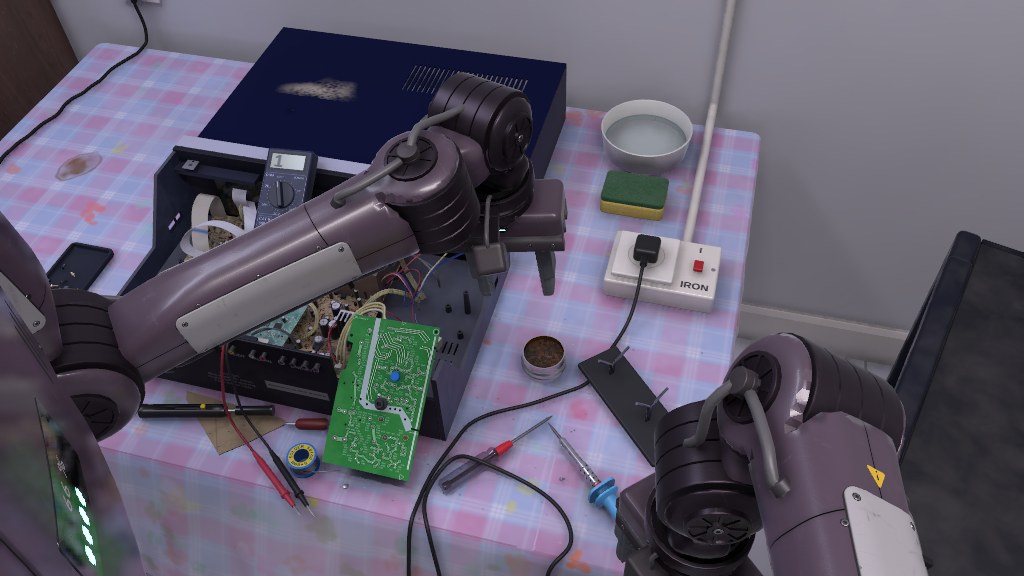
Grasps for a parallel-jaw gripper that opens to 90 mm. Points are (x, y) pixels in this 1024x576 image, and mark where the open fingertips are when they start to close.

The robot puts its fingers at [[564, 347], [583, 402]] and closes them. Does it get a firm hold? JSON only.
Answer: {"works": false, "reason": "slips"}

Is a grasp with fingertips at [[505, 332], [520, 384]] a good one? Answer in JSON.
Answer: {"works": false, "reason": "slips"}

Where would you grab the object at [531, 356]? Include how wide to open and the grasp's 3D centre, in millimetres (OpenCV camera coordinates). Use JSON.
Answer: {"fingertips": [[514, 363], [572, 363]], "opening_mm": 75, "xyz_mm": [41, 98, 1152]}

